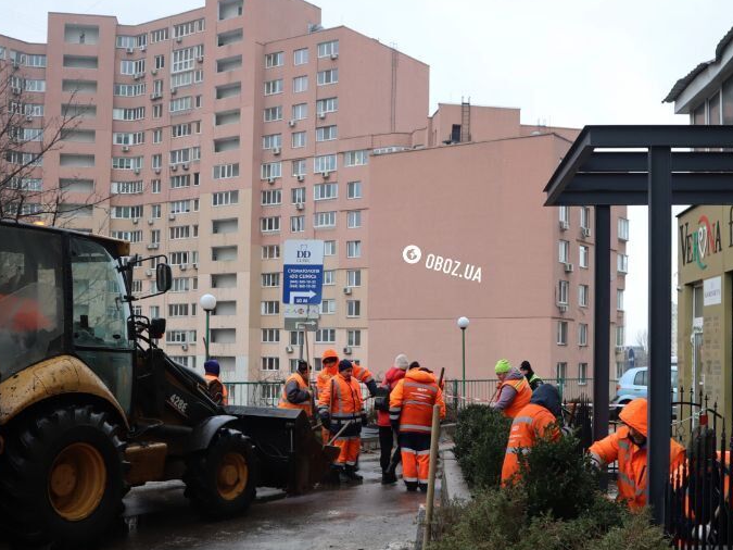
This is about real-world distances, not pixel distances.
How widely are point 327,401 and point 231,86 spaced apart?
61440 mm

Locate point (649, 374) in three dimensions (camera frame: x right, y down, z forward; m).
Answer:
(1.74, 0.61, 5.72)

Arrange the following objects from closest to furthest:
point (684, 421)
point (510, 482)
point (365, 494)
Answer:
point (510, 482), point (684, 421), point (365, 494)

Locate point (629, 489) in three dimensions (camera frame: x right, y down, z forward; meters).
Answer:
(1.96, 1.60, 6.90)

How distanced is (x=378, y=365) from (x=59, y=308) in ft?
152

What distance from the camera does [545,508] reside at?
580 centimetres

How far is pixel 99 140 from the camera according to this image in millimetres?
80342

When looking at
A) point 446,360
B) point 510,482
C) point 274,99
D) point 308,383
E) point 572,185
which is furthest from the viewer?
point 274,99

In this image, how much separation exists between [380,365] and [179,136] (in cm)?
3176

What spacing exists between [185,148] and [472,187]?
32.6 metres

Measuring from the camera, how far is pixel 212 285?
73426mm

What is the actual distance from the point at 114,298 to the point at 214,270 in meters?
63.9

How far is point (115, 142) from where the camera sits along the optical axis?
81000 millimetres

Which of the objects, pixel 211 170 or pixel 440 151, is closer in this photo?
pixel 440 151

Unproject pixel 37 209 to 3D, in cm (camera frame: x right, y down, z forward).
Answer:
(-708, -140, 2139)

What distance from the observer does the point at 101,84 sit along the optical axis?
265 feet

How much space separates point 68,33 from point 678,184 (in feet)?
269

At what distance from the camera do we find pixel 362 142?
66.7 metres

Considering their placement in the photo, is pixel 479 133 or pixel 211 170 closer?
pixel 479 133

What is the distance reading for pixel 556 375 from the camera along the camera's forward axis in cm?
5120

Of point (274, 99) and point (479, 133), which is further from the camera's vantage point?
point (274, 99)

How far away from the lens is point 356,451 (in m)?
15.1

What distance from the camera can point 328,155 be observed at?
6837 cm
